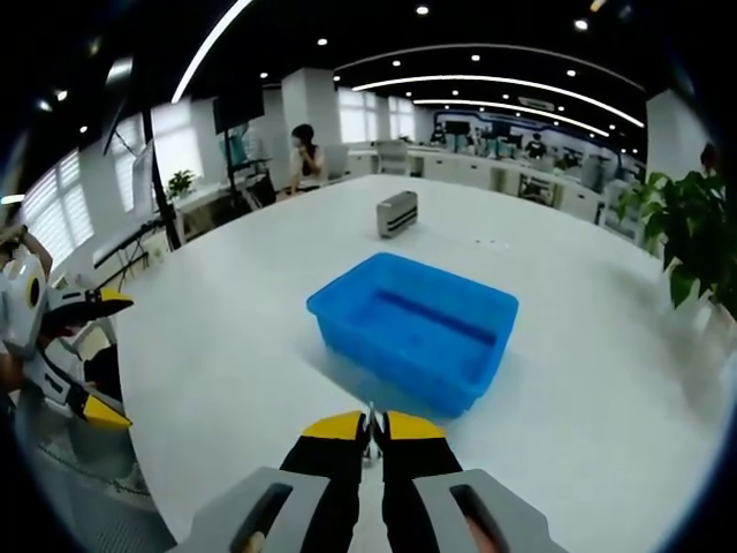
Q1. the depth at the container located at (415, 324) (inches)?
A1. About 10.1 in.

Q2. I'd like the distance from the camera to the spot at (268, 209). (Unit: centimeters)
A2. Around 71.9 cm.

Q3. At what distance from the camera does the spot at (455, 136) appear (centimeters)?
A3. About 439.1 cm from the camera.

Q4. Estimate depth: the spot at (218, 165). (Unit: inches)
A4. I'd say 129.7 in.

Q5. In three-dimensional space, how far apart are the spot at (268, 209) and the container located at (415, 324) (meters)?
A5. About 0.679 m.

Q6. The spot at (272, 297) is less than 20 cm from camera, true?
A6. No

